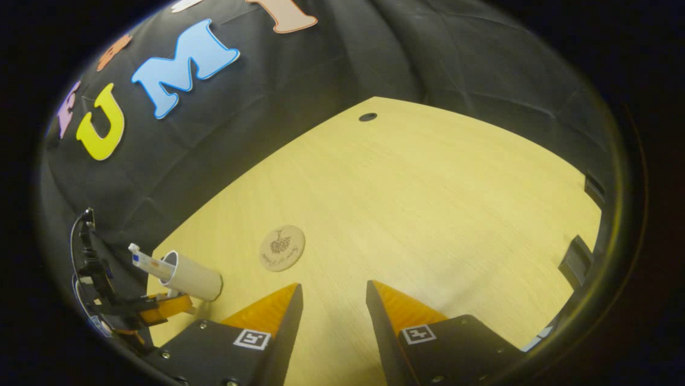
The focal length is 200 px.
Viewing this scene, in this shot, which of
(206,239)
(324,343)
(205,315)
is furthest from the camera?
(206,239)

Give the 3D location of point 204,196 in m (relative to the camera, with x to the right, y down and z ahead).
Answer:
(-0.494, -0.002, 0.598)

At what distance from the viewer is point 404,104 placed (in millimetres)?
512

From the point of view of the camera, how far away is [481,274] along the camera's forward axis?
162mm

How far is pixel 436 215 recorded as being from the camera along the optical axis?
0.238 meters

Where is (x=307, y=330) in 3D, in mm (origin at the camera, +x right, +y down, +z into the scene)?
(-37, 183, 180)

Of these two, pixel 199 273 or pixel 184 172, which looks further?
pixel 184 172

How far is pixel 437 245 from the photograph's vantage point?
21.1 centimetres

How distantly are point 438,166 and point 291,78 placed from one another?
1.617ft

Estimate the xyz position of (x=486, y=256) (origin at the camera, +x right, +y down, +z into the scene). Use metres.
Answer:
(0.166, 0.073, 0.172)

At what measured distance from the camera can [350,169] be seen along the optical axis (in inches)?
14.93

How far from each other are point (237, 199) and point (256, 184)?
69 millimetres

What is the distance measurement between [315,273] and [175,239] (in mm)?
594

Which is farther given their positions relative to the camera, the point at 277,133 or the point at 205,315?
the point at 277,133

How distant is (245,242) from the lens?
336 millimetres

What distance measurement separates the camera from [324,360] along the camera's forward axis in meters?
0.144

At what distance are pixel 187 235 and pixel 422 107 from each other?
0.789 m

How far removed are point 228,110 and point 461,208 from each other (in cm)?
62.8

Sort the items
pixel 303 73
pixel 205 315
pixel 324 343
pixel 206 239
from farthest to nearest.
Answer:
pixel 303 73, pixel 206 239, pixel 205 315, pixel 324 343

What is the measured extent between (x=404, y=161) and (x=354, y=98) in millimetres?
413

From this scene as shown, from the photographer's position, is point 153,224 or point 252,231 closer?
point 252,231

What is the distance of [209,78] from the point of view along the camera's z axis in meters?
0.392

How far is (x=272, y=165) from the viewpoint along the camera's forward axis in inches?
21.07
